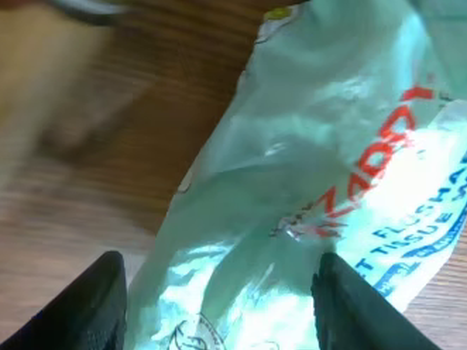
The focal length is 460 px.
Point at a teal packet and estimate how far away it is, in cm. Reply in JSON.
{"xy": [397, 74], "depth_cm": 8.1}
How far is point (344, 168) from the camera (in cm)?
8.7
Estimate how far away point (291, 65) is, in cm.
8.8
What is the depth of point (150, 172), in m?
0.11
